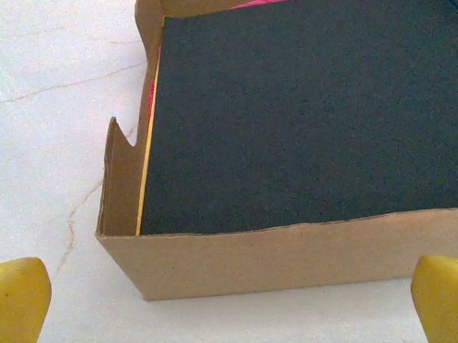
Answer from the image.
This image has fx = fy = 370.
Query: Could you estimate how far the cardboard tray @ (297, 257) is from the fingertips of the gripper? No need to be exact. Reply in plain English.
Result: The cardboard tray @ (297, 257) is located 4 cm from the end effector's fingertips.
